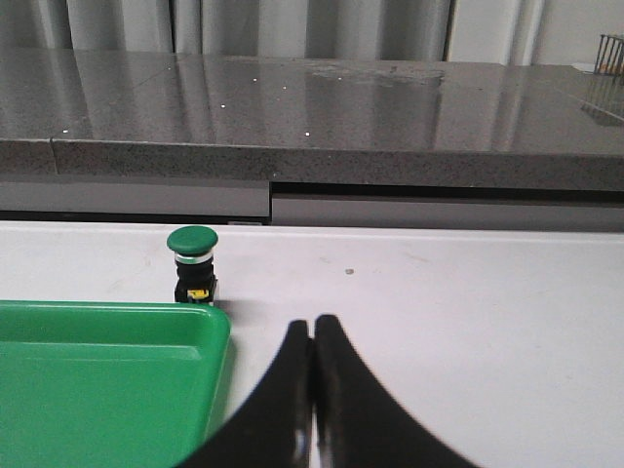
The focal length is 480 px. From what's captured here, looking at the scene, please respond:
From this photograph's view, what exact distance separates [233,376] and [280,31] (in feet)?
2.968

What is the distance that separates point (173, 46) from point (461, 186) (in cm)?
79.8

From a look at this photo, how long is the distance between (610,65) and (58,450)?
1128mm

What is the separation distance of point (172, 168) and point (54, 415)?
27.5cm

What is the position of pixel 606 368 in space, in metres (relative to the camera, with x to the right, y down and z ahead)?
(0.229, 0.111, 0.371)

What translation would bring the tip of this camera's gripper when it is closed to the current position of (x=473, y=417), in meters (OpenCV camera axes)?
(0.107, 0.099, 0.208)

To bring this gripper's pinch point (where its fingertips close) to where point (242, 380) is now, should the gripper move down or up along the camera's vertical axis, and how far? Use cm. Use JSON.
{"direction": "down", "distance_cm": 8.1}

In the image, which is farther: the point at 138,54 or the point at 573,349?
the point at 138,54

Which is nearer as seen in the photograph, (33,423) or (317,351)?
(317,351)

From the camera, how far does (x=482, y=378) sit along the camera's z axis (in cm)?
35.6

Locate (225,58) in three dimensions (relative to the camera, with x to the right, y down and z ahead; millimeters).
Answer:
(-175, -344, 1013)

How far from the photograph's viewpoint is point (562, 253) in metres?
0.527

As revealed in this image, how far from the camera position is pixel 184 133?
0.544m

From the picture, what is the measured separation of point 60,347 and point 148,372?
0.077m

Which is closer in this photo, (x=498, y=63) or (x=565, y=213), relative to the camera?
(x=565, y=213)

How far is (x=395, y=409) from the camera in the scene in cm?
7.5

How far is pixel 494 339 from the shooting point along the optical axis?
395 mm

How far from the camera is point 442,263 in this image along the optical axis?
0.498 m

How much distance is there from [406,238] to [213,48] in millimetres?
726

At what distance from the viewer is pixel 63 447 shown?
0.294 m

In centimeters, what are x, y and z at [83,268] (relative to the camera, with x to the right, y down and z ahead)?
(-21.9, 4.5, 47.1)

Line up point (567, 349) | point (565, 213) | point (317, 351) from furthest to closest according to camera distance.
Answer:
1. point (565, 213)
2. point (567, 349)
3. point (317, 351)

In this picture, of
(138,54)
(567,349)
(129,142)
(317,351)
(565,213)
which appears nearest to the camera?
(317,351)

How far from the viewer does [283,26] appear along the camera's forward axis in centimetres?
106.8

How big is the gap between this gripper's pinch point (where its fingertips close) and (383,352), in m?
0.275

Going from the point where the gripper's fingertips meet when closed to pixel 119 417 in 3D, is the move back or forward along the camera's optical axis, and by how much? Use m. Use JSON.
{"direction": "forward", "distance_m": 0.199}

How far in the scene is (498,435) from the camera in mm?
313
